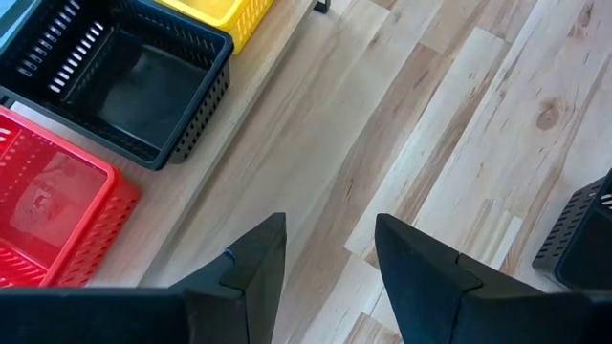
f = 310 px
1. How far should you strafe to line up with the black basket at x=116, y=66? In m, please.
0.200 metres left
2. The red basket at x=69, y=200 is to the right of the end effector, true? True or false?
false
3. Lining up with the yellow basket at x=234, y=15 — what's the left/right and up/down move for the gripper? In m, please.
0.066 metres left; 0.089 metres up
4. fingertips to the red basket at x=69, y=200, forward component along the tool axis only? In m, please.
0.166 metres
